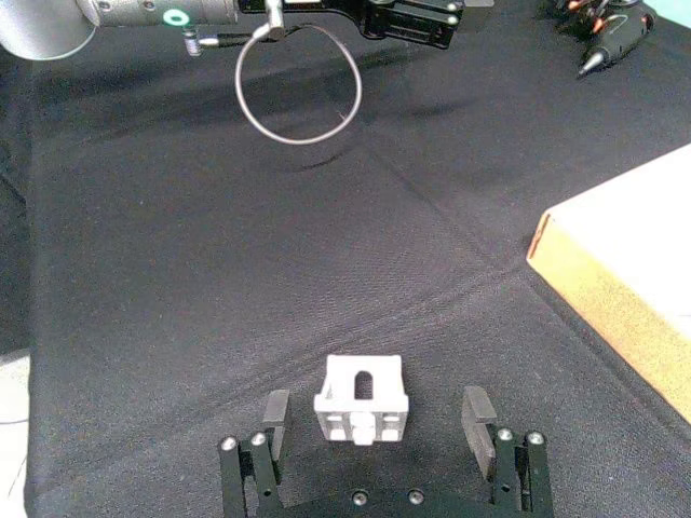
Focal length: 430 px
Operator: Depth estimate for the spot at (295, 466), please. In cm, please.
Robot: about 18.5cm
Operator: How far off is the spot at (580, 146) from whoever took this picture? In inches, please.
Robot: about 12.2in
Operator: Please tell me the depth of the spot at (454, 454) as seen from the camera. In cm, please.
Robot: about 18.4cm
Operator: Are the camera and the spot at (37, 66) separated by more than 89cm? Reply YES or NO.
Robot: NO
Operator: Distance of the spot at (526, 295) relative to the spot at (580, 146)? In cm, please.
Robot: about 14.8cm
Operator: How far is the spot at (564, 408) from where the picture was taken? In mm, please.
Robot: about 194mm
